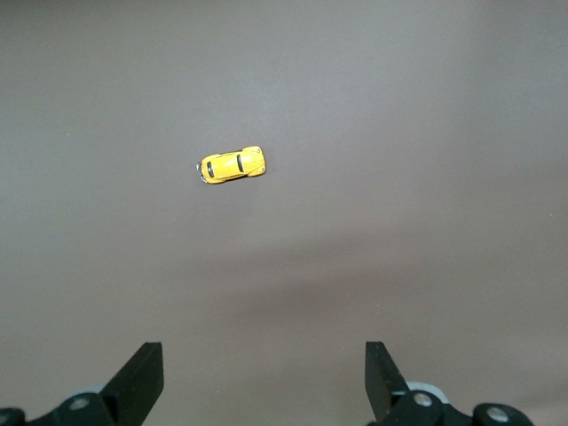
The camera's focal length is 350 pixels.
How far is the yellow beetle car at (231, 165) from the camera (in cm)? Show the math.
Physical size ≈ 10.9 cm
Edge pixels: (199, 172), (263, 159)
Apparent size = √((263 - 199)² + (172 - 159)²) = 65 px
Depth = focal length · physical size / apparent size = 350 · 10.9 / 65 = 58.7 cm
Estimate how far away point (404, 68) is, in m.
0.558
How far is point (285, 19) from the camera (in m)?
0.546
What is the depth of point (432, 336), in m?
0.633
